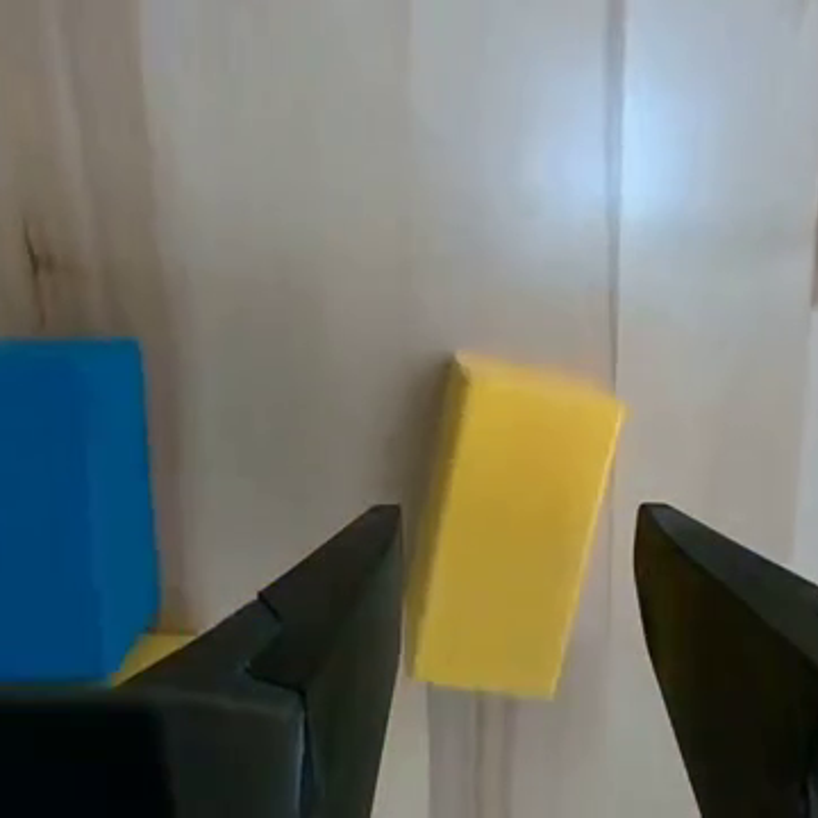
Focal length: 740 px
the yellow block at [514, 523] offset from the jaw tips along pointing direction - 21 mm
